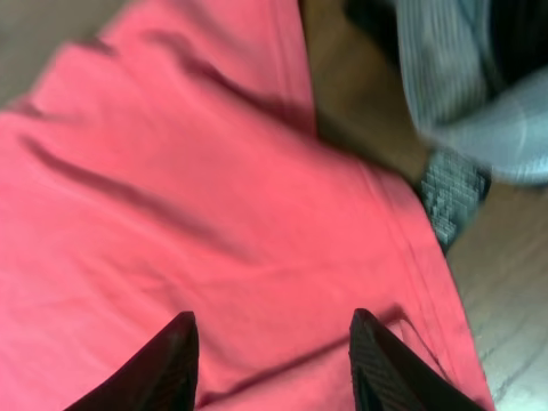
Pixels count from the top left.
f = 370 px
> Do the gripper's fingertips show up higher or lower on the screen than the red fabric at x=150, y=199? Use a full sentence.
In the picture, the gripper's fingertips appear lower than the red fabric at x=150, y=199.
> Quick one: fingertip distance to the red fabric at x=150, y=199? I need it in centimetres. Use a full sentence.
The red fabric at x=150, y=199 is located 18.5 cm from the end effector's fingertips.
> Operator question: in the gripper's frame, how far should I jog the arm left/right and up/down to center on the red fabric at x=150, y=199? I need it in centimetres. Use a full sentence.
The alignment correction needed for the red fabric at x=150, y=199 in gripper coordinates is 8.5 cm to the left and 3.2 cm down.
